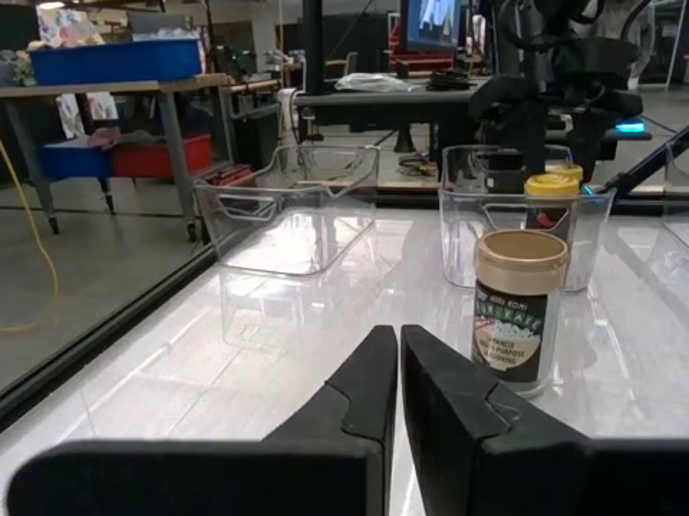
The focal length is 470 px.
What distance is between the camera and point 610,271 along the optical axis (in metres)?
0.512

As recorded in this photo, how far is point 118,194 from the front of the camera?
4.416m

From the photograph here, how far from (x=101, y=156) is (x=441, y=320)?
3396 millimetres

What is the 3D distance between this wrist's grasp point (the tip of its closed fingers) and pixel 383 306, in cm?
36.7

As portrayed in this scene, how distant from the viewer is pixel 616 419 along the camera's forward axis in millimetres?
308

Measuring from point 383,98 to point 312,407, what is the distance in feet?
3.556

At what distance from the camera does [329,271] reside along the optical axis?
22.03 inches

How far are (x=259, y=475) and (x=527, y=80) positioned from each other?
508 millimetres

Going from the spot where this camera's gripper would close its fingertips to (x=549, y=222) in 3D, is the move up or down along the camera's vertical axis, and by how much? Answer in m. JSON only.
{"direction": "up", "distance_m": 0.055}

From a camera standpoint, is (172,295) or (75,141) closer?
(172,295)

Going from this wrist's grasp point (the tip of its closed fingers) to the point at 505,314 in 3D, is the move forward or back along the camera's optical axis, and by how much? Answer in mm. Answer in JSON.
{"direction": "forward", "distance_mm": 202}

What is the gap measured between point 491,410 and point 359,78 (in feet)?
4.125

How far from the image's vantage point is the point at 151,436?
0.326 meters

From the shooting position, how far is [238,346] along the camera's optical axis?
425 mm

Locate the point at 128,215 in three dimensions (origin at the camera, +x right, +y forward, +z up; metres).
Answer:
(-1.751, 3.807, 0.343)

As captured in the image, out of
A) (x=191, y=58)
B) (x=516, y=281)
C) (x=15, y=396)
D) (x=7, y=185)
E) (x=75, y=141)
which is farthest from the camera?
(x=7, y=185)

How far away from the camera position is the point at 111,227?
3.568 meters

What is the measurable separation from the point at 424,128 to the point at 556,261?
2.843ft

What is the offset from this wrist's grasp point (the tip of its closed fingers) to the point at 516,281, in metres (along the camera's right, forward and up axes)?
(0.098, 0.187, 0.005)

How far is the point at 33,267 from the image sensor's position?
2.934m

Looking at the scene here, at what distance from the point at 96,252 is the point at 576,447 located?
3475 millimetres

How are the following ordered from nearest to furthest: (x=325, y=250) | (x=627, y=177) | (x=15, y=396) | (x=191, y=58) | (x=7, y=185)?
1. (x=15, y=396)
2. (x=325, y=250)
3. (x=627, y=177)
4. (x=191, y=58)
5. (x=7, y=185)

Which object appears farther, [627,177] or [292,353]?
[627,177]

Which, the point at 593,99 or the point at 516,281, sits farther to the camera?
the point at 593,99

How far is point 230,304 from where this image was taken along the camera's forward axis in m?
0.500

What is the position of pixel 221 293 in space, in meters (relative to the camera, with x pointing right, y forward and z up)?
(-0.138, 0.526, -0.040)

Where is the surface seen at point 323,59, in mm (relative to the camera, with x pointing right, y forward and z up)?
(-50, 1147, 489)
